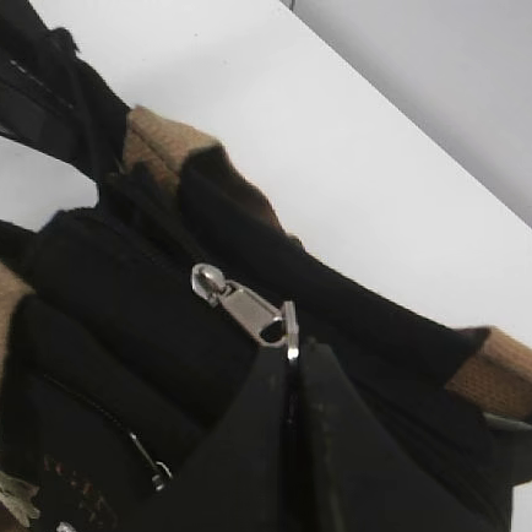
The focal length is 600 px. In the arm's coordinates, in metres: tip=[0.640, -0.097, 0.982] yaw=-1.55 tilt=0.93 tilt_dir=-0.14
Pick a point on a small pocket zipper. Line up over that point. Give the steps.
Small pocket zipper: pixel (146, 460)
Going straight down, the gripper lands at: (203, 513)
Offset right in the picture: about -0.028 m
Offset up in the picture: about -0.001 m
Picture right, in the arm's axes = (cos(yaw), sin(yaw)) = (cos(-1.55), sin(-1.55)) = (0.021, -1.000)
Picture up, in the arm's axes = (-sin(yaw), cos(yaw)) = (1.000, 0.021)
Move = offset right * picture right + offset up * picture up = -0.028 * (0.021, -1.000) + (-0.001) * (1.000, 0.021) = (-0.002, 0.028) m
New position = tip + move = (0.640, -0.097) + (-0.002, 0.028) = (0.638, -0.069) m
Length of the move = sqrt((-0.002)^2 + 0.028^2) = 0.028 m
Already lined up (within 0.02 m)? 0.028 >= 0.02, so no
